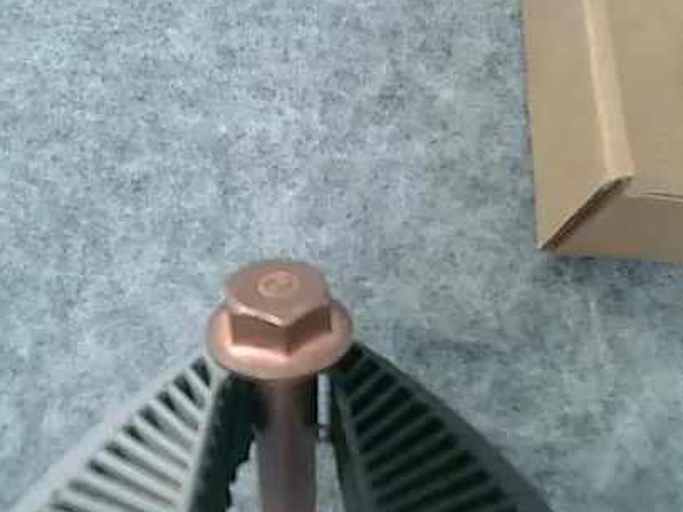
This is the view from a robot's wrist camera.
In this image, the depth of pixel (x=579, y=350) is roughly nineteen centimetres.
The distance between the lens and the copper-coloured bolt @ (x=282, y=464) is twelve centimetres.
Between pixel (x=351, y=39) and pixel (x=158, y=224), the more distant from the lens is pixel (x=351, y=39).
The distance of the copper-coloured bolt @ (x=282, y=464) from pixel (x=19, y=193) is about eleven centimetres.
